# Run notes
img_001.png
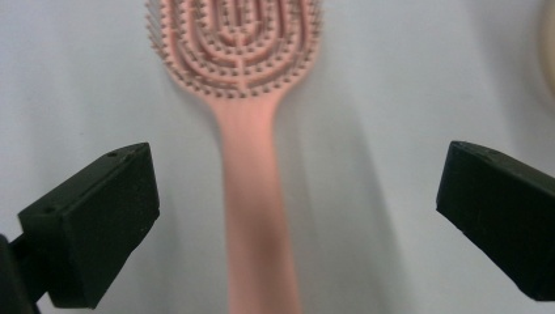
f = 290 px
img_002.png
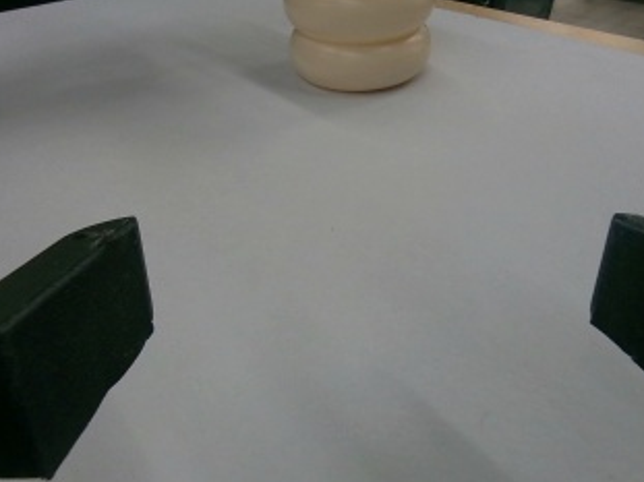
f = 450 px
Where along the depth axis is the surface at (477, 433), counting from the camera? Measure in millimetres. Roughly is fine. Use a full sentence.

Measured from the camera, the surface at (477, 433) is 131 mm away.

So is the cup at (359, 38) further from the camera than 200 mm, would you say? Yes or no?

Yes

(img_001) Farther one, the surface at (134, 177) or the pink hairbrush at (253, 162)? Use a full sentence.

Measured from the camera, the farther of the surface at (134, 177) and the pink hairbrush at (253, 162) is the pink hairbrush at (253, 162).

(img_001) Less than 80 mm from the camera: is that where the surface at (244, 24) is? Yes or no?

No

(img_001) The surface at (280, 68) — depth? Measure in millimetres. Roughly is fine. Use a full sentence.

The surface at (280, 68) appears at a camera distance of 129 mm.

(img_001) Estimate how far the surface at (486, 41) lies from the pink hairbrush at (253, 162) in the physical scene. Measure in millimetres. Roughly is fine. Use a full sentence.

The segment joining the pink hairbrush at (253, 162) and the surface at (486, 41) has a length of 130 mm.

